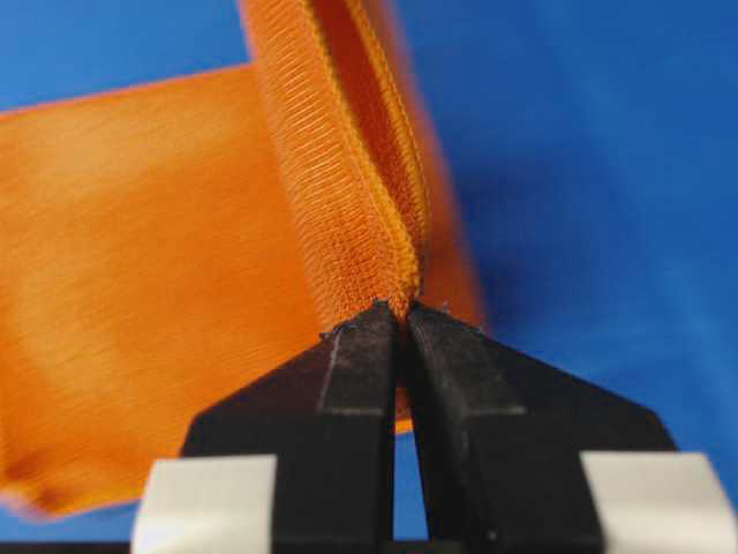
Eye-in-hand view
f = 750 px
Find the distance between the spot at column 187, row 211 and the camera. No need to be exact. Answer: 26 centimeters
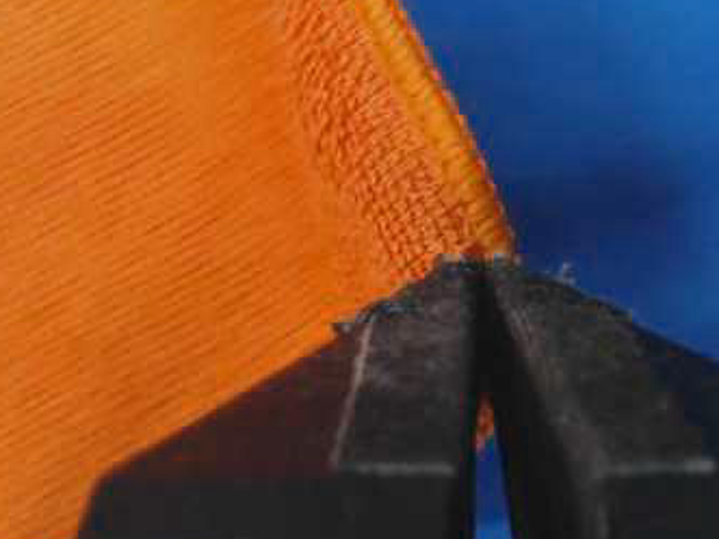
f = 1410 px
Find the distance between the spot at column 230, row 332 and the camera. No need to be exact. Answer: 20 centimeters
